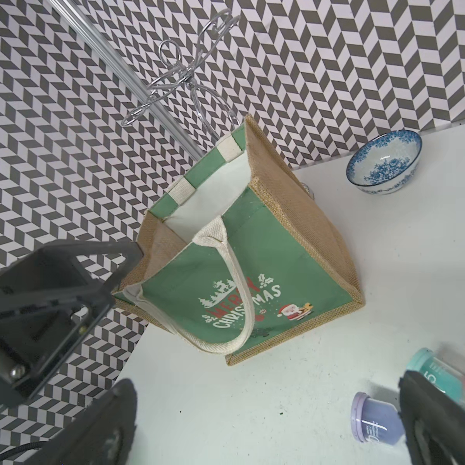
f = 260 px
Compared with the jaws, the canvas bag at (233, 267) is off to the left.
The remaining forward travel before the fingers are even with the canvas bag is 17 cm.
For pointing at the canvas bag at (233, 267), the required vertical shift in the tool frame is down.
